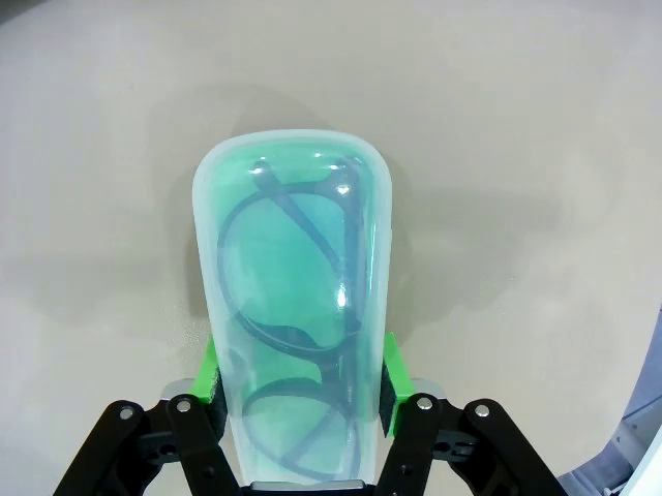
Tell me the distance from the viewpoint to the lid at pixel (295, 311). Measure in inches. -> 4.6 inches.
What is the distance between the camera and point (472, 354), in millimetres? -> 171 millimetres.
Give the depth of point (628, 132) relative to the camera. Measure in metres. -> 0.140 metres.
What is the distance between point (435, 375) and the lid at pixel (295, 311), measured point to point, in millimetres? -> 94 millimetres.
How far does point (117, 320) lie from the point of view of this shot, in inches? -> 5.8 inches.
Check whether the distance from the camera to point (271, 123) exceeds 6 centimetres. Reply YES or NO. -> YES.
